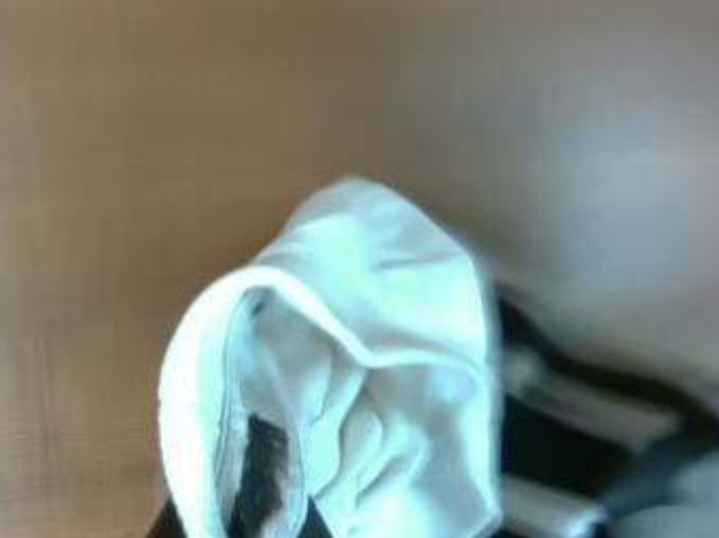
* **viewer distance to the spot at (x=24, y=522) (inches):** 7.4
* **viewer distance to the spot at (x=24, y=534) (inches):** 7.4
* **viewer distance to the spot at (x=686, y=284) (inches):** 10.3
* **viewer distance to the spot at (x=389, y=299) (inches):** 6.4
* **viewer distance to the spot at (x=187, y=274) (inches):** 7.7
